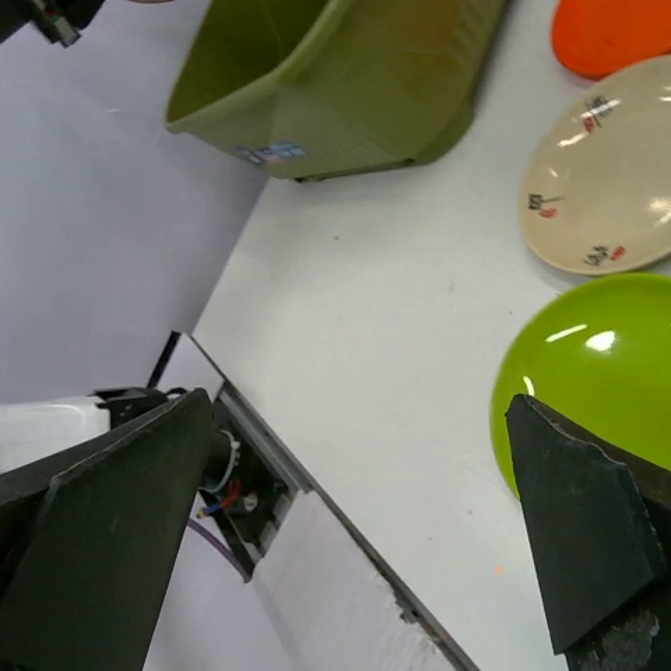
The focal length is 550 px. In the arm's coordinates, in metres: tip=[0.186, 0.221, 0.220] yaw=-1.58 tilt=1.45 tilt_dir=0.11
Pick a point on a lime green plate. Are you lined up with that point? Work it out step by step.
Lime green plate: at (625, 352)
Where the gripper would land, going straight down: (658, 519)
Offset right in the picture ~ 0.005 m (measured parallel to the ground, though from here the point appears left of the landing spot)
Offset up in the picture ~ 0.091 m
Picture right, in the arm's axes = (cos(yaw), sin(yaw)) = (cos(-1.58), sin(-1.58)) = (-0.009, -1.000)
Picture up, in the arm's axes = (-sin(yaw), cos(yaw)) = (1.000, -0.009)
Move = offset right * picture right + offset up * picture up = 0.005 * (-0.009, -1.000) + 0.091 * (1.000, -0.009) = (0.091, -0.006) m
Goal = tip + move = (0.186, 0.221) + (0.091, -0.006) = (0.277, 0.215) m
Length of the move = sqrt(0.091**2 + (-0.006)**2) = 0.091 m
Lined up (within 0.02 m)? 0.091 >= 0.02, so no
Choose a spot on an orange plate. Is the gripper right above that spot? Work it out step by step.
Orange plate: at (600, 35)
Where the gripper would land, going straight down: (658, 519)
Offset right in the picture ~ 0.047 m (measured parallel to the ground, though from here the point appears left of the landing spot)
Offset up in the picture ~ 0.336 m
Picture right, in the arm's axes = (cos(yaw), sin(yaw)) = (cos(-1.58), sin(-1.58)) = (-0.009, -1.000)
Picture up, in the arm's axes = (-sin(yaw), cos(yaw)) = (1.000, -0.009)
Move = offset right * picture right + offset up * picture up = 0.047 * (-0.009, -1.000) + 0.336 * (1.000, -0.009) = (0.336, -0.050) m
Goal = tip + move = (0.186, 0.221) + (0.336, -0.050) = (0.522, 0.171) m
Length of the move = sqrt(0.336**2 + (-0.050)**2) = 0.340 m
Lined up (within 0.02 m)? 0.340 >= 0.02, so no
